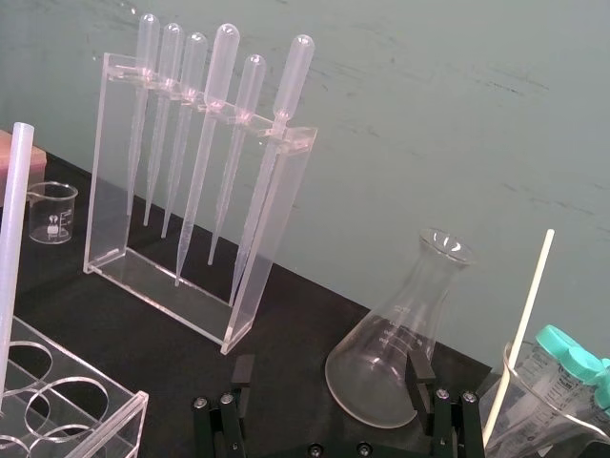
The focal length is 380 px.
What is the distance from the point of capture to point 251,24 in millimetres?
632

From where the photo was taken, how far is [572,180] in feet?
1.804

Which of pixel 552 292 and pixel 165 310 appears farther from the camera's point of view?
pixel 552 292

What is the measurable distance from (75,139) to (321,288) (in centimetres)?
73.1

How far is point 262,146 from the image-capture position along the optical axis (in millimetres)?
678

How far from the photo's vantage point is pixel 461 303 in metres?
0.665

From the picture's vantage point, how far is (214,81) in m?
0.243

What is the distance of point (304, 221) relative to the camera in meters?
0.715

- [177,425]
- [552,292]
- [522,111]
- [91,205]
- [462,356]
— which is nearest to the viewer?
[177,425]

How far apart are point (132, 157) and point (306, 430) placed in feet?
0.827

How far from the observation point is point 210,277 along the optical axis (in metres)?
0.391

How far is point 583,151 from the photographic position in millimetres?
534

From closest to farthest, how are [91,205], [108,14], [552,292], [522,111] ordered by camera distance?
[91,205]
[522,111]
[552,292]
[108,14]

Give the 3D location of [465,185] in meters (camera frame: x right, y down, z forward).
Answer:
(0.252, -0.080, 0.601)

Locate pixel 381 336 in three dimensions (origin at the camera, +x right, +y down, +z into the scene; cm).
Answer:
(5.3, 7.4, 27.3)

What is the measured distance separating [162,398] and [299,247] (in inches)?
19.54

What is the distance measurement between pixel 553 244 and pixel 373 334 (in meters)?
0.462

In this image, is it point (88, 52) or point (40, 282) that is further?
point (88, 52)

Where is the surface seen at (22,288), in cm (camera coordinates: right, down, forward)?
(-23.0, 4.3, 29.8)

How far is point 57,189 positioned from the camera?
0.361m

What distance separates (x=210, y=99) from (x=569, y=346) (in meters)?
0.287

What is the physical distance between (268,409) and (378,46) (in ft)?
1.765
